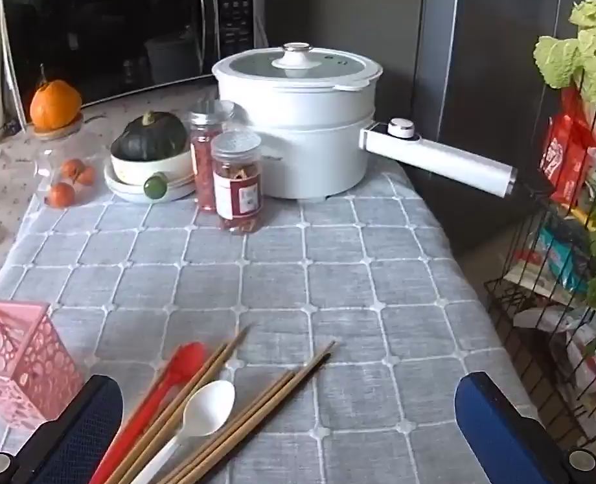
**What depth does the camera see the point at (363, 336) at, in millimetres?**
I'd estimate 376 mm.

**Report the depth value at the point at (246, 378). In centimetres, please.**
33.6 cm from the camera.

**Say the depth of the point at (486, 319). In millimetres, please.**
Close to 392 mm.

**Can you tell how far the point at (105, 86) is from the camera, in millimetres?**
It's roughly 599 mm from the lens.

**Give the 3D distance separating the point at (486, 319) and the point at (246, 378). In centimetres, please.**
Straight line: 25.9 cm.

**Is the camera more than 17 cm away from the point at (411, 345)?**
yes

